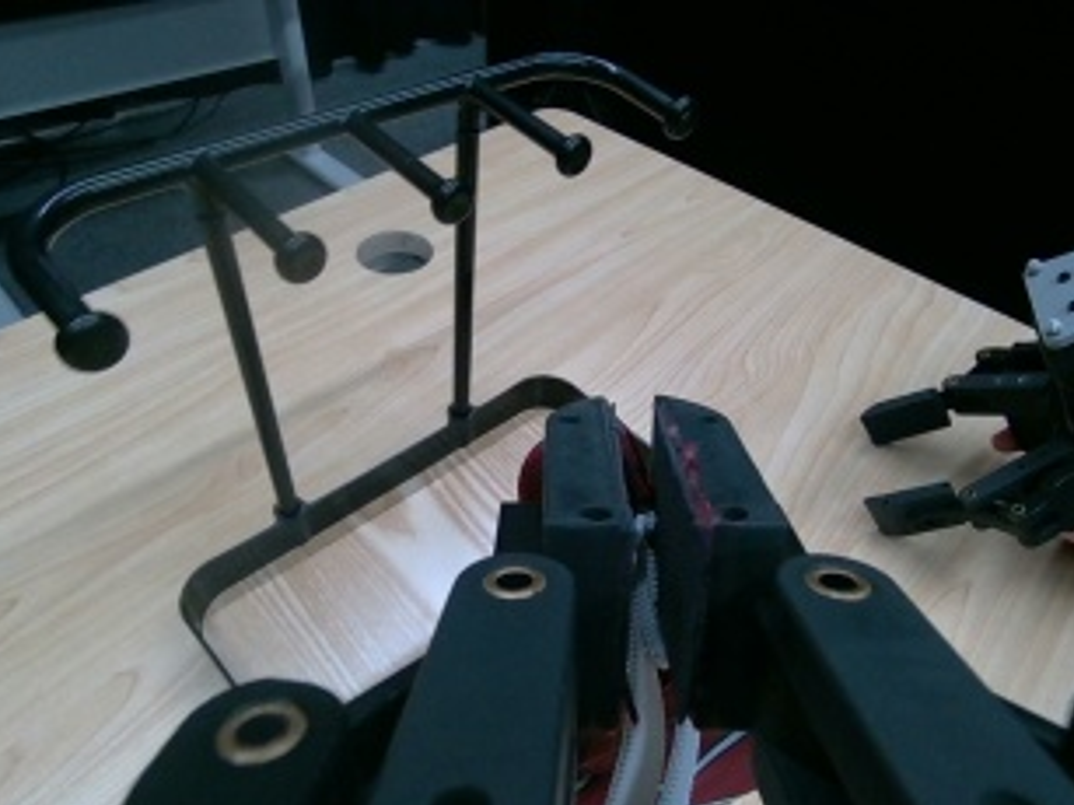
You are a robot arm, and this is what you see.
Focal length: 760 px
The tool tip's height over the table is 20.4 cm.
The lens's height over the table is 29.0 cm.
